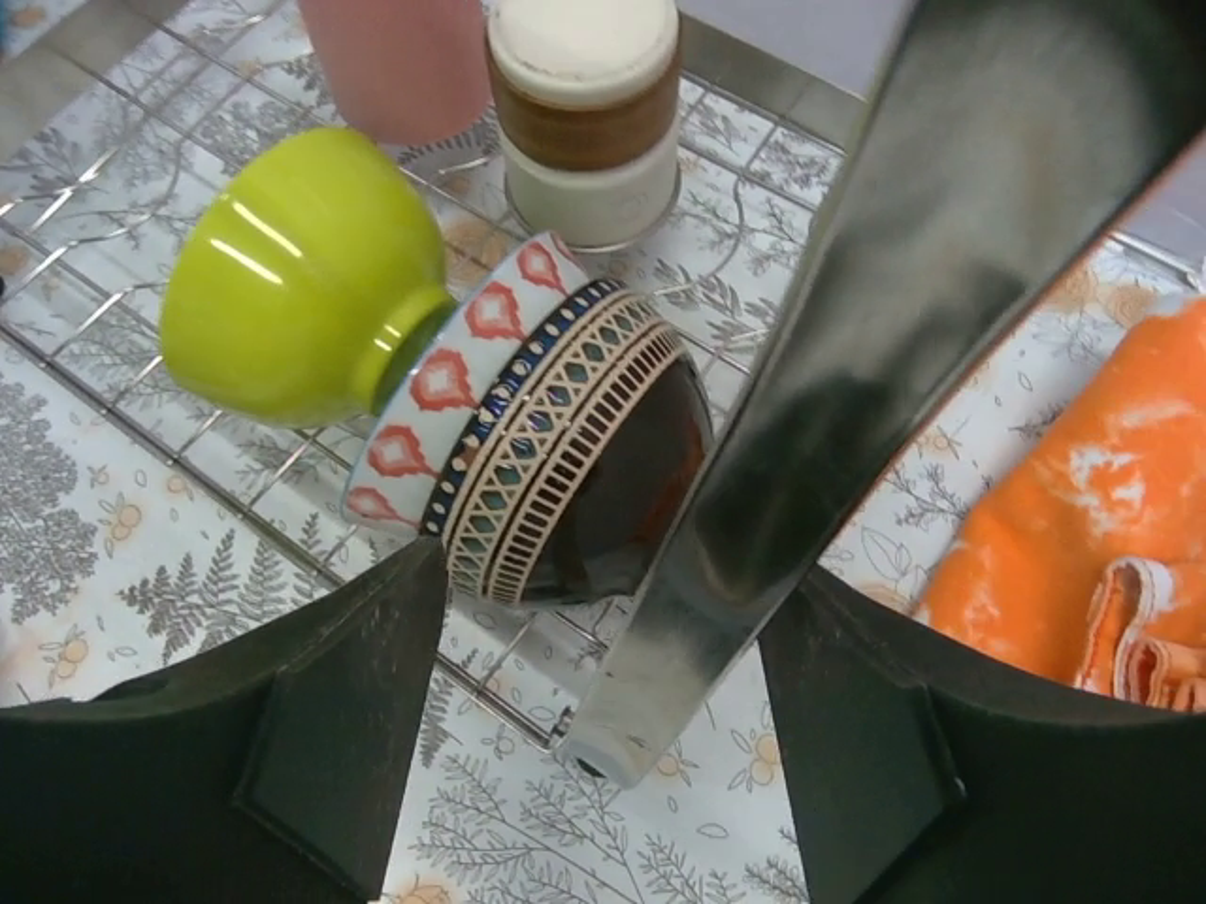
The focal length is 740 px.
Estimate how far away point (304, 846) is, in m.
0.08
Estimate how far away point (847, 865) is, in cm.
9.2
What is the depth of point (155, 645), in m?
0.31
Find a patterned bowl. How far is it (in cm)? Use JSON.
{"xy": [438, 394], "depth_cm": 19.3}
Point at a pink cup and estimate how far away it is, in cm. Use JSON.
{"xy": [404, 61], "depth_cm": 29.8}
